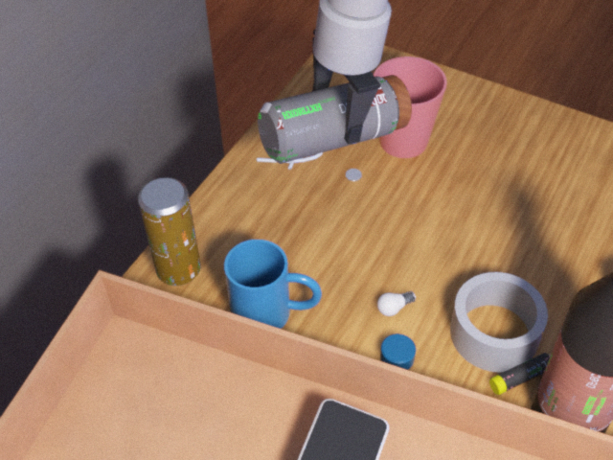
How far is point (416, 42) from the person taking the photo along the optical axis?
2.660 metres

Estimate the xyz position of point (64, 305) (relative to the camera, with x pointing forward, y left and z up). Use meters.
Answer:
(1.398, 0.387, -0.120)

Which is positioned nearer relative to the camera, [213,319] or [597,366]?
[597,366]

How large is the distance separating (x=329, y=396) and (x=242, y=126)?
1603mm

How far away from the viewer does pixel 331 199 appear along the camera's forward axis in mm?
1093

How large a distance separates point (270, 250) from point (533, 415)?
320 mm

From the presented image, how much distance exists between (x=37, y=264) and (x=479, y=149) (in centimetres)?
65.9

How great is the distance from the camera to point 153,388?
92.3cm

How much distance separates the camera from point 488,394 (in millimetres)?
917

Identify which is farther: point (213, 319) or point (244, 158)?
point (244, 158)

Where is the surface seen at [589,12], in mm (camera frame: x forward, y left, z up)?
(2742, -889, 682)

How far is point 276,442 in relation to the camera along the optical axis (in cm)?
88.3

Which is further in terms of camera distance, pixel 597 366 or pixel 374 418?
pixel 374 418

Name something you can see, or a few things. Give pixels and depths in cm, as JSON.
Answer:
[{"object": "marker", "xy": [519, 374], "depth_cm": 91.1}, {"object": "cup", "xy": [423, 116], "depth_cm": 106.9}]

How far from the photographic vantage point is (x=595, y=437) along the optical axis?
2.637 ft

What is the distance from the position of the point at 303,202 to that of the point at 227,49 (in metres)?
1.661

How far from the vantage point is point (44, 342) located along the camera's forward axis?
54.59 inches

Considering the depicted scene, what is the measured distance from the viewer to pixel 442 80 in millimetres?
1084
